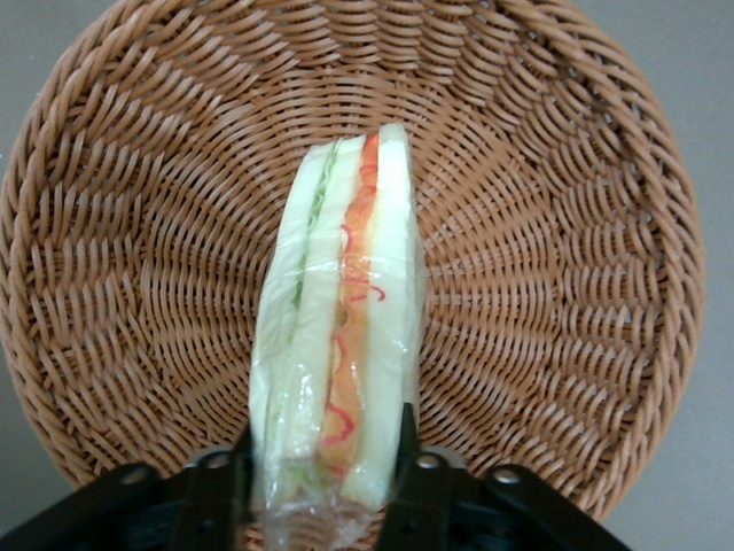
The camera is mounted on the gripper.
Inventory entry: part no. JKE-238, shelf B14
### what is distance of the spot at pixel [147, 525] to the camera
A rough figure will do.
About 4 inches

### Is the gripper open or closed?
The gripper is partly open, with its two fingers spread apart.

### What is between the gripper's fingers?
A plastic-wrapped sandwich.

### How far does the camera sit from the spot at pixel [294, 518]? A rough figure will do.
About 5 inches

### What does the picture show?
A robot gripper has its fingers on either side of a wrapped sandwich over a round woven basket on a grey surface.

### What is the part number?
JKE-238

